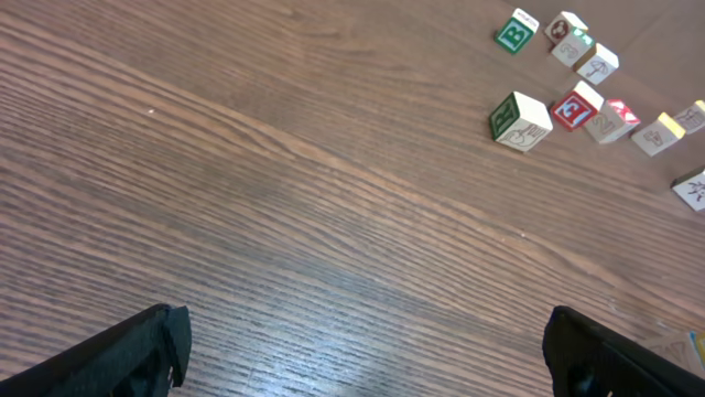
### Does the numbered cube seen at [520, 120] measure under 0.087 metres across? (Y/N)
Y

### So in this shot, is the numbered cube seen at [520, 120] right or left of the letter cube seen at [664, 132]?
left

